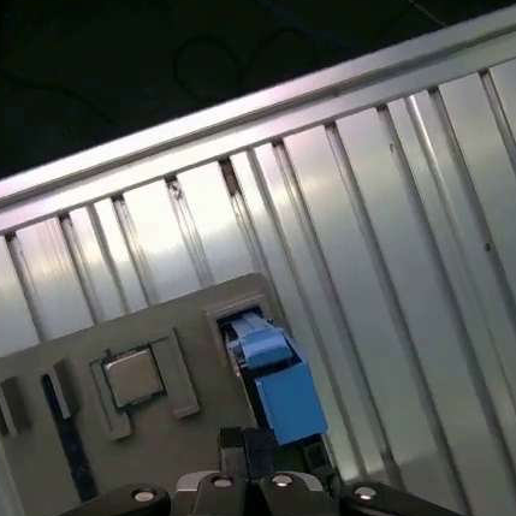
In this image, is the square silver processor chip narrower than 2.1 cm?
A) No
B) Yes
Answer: A)
